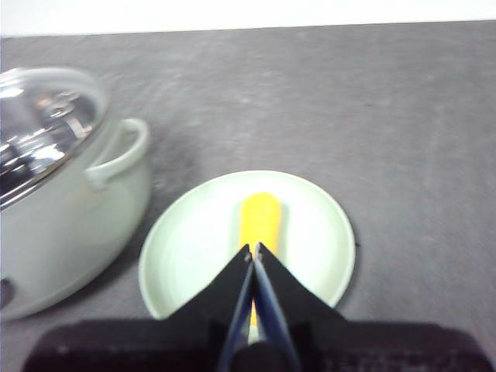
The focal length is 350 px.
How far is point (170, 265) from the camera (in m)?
0.35
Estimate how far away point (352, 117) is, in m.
0.49
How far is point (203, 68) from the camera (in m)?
0.66
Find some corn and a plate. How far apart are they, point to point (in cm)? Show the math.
Corn: pixel (260, 218), depth: about 33.5 cm
Plate: pixel (187, 247), depth: about 36.3 cm
Difference across the image: about 8.3 cm
Depth difference = 36.3 - 33.5 = 2.8 cm
Total distance = sqrt(difference across the image^2 + depth difference^2) = sqrt(8.3^2 + 2.8^2) = 8.8 cm
